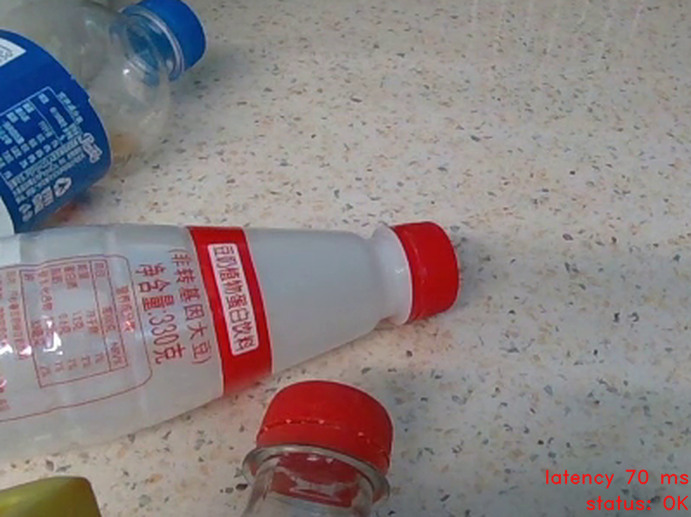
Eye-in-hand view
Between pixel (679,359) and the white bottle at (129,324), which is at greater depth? pixel (679,359)
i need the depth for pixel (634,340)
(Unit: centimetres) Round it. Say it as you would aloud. twenty-one centimetres
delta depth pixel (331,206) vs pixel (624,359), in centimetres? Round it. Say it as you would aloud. five centimetres
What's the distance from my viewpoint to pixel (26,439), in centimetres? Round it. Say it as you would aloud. sixteen centimetres
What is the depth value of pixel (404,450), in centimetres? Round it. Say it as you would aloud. nineteen centimetres
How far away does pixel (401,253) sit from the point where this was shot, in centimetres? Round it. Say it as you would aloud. twenty centimetres
